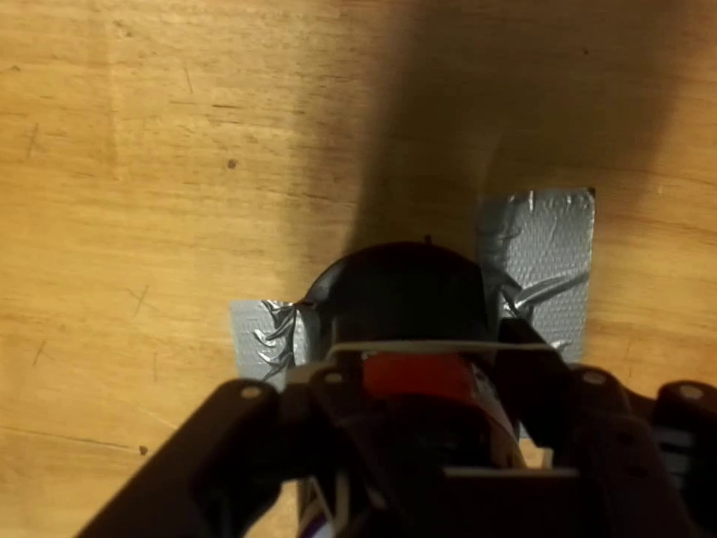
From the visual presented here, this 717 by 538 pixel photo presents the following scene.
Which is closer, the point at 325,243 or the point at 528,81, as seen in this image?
the point at 528,81

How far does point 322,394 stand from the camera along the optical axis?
11.9 cm

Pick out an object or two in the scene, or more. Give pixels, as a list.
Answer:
- pale rubber band (442,347)

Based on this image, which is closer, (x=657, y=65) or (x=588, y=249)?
(x=657, y=65)

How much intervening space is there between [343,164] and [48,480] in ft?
0.83

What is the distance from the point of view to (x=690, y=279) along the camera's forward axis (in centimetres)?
25.0

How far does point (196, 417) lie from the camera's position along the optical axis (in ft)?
0.35

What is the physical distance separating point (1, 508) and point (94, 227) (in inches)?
7.83

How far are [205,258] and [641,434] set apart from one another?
0.20m

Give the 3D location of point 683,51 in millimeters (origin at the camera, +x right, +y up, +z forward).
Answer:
(124, 83, 216)

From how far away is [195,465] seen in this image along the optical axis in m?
0.09

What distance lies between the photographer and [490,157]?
9.22 inches

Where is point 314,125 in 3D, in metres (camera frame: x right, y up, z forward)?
(-0.019, 0.061, 0.233)

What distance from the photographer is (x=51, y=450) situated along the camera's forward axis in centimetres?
30.3

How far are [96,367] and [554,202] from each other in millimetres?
239

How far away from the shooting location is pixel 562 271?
25.1 cm

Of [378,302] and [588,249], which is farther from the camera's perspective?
[588,249]

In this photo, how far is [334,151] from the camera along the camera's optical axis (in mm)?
236
